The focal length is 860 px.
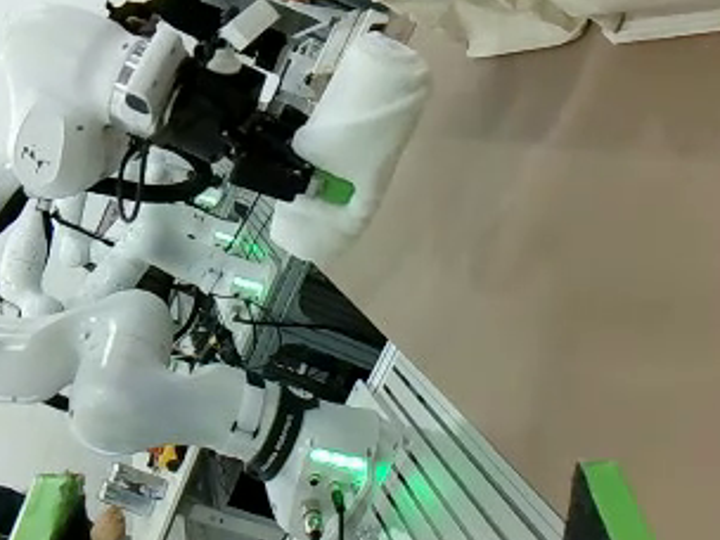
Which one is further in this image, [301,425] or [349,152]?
[301,425]

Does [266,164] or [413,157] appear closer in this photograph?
[266,164]

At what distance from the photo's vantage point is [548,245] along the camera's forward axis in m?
0.63

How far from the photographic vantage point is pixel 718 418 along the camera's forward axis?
0.40m

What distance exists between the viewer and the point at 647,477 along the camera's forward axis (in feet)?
1.41

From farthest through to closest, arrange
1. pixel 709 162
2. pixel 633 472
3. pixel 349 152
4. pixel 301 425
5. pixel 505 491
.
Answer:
pixel 301 425 → pixel 505 491 → pixel 349 152 → pixel 709 162 → pixel 633 472

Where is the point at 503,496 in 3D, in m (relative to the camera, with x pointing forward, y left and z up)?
(0.803, -0.139, -0.218)

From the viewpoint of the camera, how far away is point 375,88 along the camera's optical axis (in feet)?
2.30

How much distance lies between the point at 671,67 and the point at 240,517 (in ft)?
6.98

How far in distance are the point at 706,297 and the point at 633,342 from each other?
0.204ft

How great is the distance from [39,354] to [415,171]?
0.49 metres

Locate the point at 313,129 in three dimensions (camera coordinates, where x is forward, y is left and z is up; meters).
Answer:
(0.727, 0.039, 0.120)

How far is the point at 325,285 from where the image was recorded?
214.0cm

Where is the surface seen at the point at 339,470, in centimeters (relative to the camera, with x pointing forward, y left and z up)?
(104.9, 2.4, -24.9)

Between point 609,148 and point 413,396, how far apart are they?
552 mm

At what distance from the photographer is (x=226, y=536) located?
2.47 meters

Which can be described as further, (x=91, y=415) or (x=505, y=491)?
(x=91, y=415)

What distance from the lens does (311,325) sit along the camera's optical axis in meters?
2.12

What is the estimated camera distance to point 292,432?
3.531 feet

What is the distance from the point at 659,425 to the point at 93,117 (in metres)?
0.54

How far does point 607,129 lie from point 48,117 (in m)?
0.48

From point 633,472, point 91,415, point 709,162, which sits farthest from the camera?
point 91,415

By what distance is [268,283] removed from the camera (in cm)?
219.2
